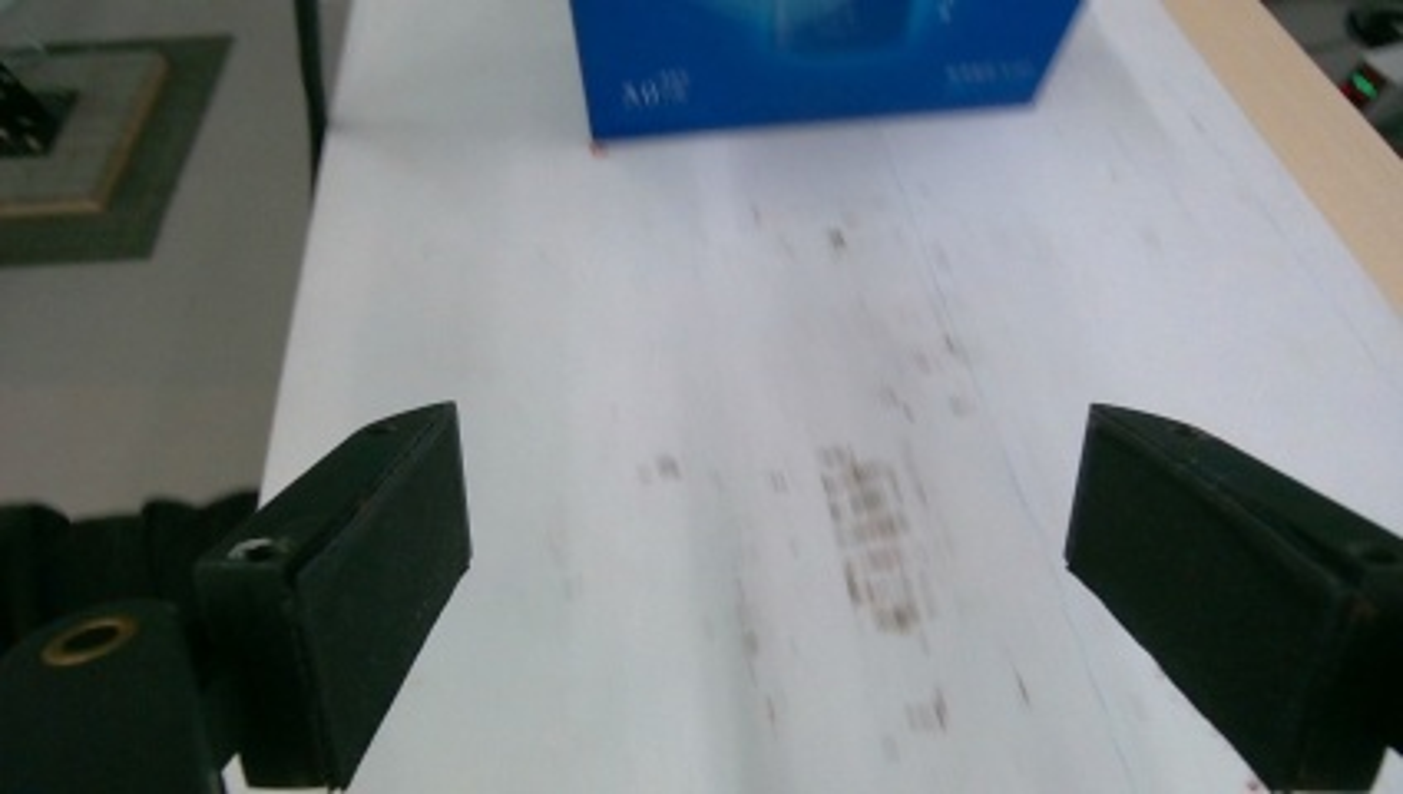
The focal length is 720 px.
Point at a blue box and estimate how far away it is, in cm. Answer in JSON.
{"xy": [693, 64], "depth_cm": 34.4}
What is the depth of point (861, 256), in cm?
34.3
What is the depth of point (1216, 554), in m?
0.073
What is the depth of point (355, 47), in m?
0.427
